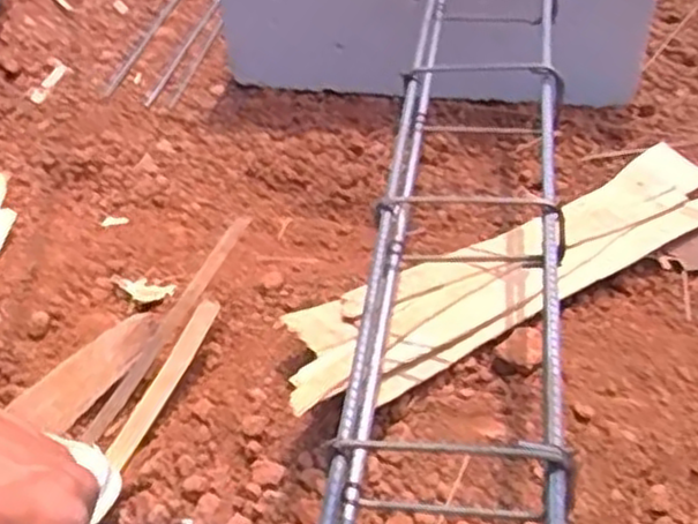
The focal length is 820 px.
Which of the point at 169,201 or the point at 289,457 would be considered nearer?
the point at 289,457

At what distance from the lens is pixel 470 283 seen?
2.651ft

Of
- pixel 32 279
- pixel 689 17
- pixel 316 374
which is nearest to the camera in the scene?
pixel 316 374

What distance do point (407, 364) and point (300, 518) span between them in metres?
0.154

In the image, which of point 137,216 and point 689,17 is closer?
point 137,216

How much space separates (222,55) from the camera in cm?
129.5

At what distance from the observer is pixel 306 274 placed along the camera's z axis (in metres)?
0.842

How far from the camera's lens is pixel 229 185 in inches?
43.63

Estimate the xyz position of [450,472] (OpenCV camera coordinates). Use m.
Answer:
(0.082, 0.170, 0.660)

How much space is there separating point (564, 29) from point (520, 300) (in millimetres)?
510

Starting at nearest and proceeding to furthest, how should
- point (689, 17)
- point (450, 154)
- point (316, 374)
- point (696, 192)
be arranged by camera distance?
point (316, 374) < point (696, 192) < point (450, 154) < point (689, 17)

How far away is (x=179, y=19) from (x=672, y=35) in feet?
2.634

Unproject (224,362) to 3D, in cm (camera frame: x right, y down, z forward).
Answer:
(-11.5, 9.3, 76.7)

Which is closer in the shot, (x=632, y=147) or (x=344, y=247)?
(x=344, y=247)

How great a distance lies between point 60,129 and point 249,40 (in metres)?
0.306

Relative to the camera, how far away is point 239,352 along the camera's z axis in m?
0.772

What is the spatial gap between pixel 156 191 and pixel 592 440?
2.229ft

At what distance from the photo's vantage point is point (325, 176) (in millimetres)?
1082

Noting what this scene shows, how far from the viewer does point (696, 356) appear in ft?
2.419

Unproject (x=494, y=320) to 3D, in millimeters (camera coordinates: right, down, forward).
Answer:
(136, 55, 763)

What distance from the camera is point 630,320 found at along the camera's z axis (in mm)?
808

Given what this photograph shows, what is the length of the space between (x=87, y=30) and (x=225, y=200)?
0.502 metres

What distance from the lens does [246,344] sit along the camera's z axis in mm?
778
